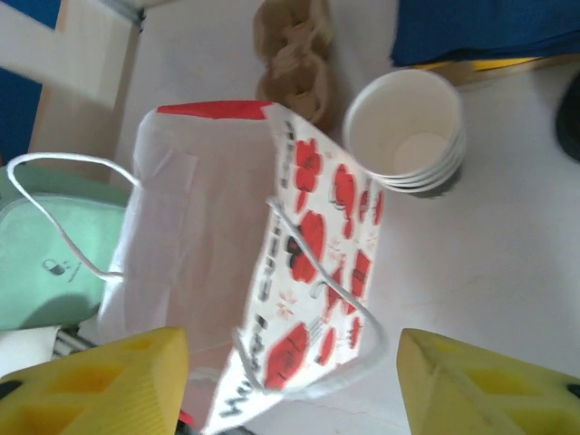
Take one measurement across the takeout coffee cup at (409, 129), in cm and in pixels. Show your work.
Actual size ≈ 10.4 cm
Edge pixels: (370, 83), (450, 177)
Size in the image = √((450 − 370)² + (177 − 83)²) = 123 px
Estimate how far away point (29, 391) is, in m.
0.061
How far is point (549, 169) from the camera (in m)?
0.352
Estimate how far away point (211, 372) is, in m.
0.209
